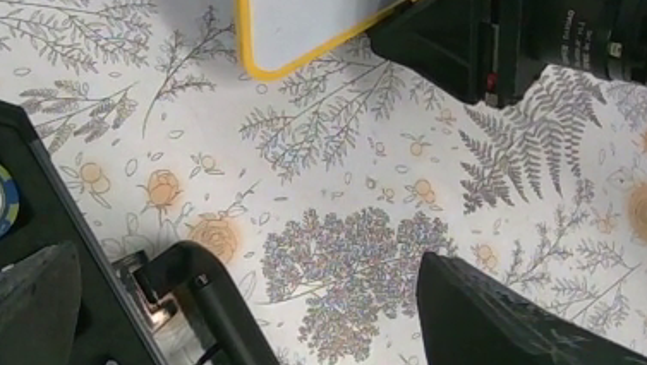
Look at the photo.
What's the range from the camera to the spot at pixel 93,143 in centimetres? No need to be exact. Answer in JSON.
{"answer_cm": 37}
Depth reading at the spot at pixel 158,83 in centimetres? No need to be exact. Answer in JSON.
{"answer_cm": 39}
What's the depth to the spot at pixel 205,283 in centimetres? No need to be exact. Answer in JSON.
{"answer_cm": 36}
